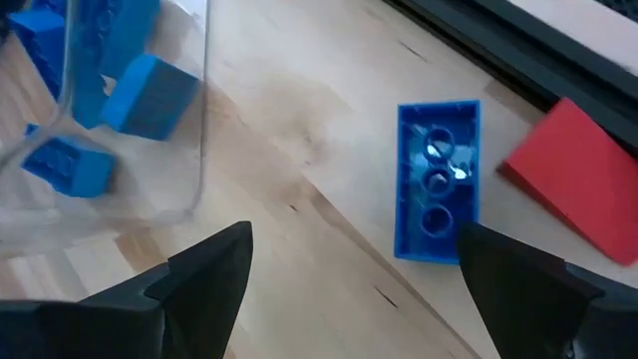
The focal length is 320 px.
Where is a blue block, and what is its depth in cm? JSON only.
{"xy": [440, 126], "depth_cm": 13.1}
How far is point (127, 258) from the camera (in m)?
0.219
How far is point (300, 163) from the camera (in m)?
0.176
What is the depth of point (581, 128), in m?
0.112
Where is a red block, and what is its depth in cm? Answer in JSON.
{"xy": [570, 168], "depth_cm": 11.5}
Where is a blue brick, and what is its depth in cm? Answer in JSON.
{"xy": [70, 163], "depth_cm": 21.0}
